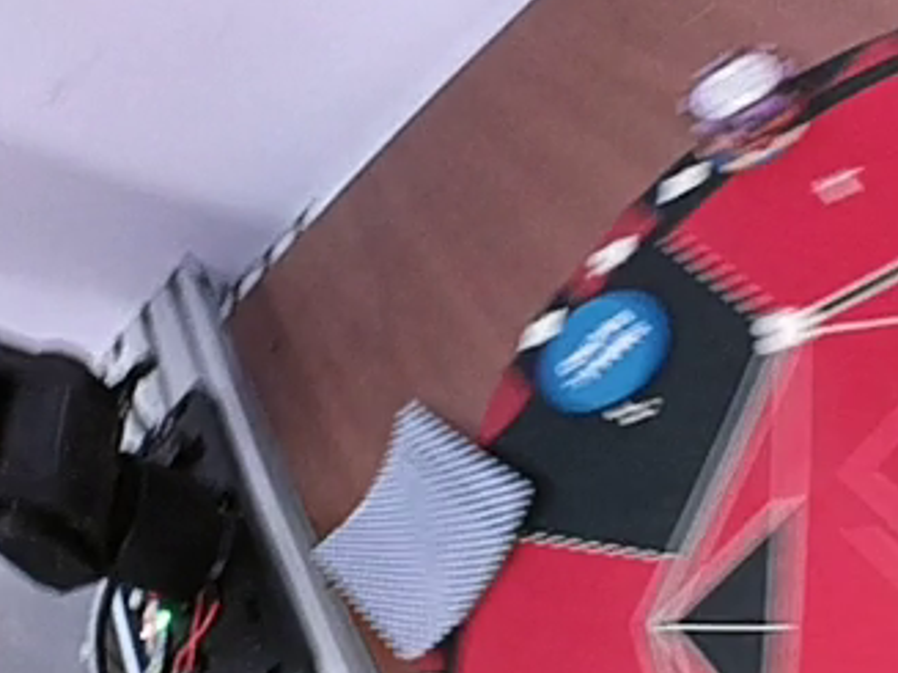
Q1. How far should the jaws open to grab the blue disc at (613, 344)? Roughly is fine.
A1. 6 centimeters, roughly.

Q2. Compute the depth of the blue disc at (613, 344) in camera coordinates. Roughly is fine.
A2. Estimated at 35 centimeters.

